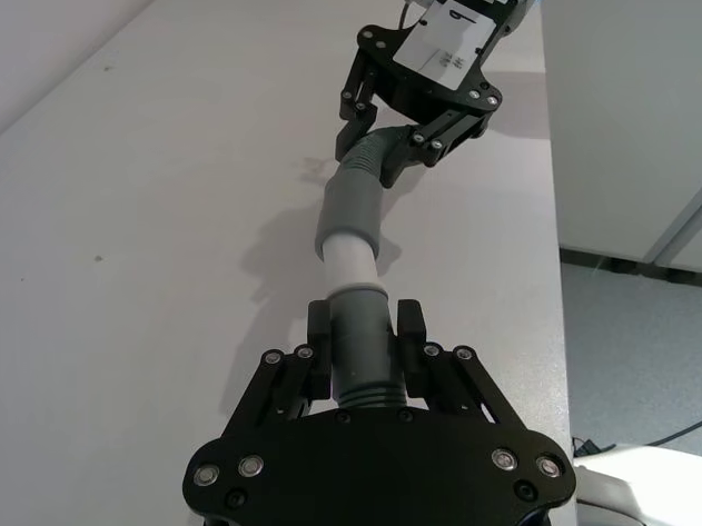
* **the spot at pixel 480,460 vs the spot at pixel 15,369 nearer:** spot at pixel 480,460
* **Euclidean distance the spot at pixel 179,91 to the spot at pixel 480,460 (centimetres):** 47.0
* **spatial distance the spot at pixel 15,369 to the spot at pixel 550,412 (centimetres):** 30.6
* **the spot at pixel 503,159 depth value (centimetres):** 42.3
* **d(the spot at pixel 289,144, the spot at pixel 225,283) (centimetres):** 17.9
